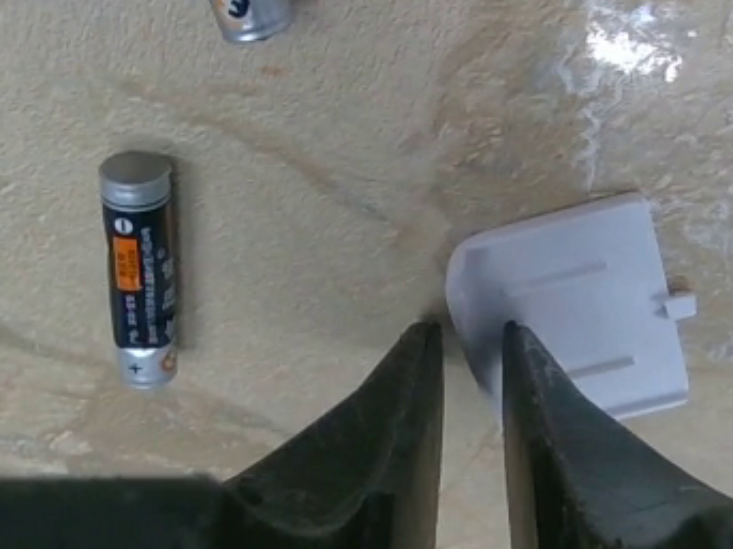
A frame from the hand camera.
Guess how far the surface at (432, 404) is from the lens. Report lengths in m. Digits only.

0.117

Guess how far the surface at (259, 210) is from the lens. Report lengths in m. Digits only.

0.136

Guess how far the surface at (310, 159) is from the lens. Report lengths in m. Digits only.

0.129

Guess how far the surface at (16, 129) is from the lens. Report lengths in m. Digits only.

0.130

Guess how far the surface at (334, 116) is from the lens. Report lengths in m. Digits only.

0.125

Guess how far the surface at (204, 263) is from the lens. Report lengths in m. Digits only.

0.144

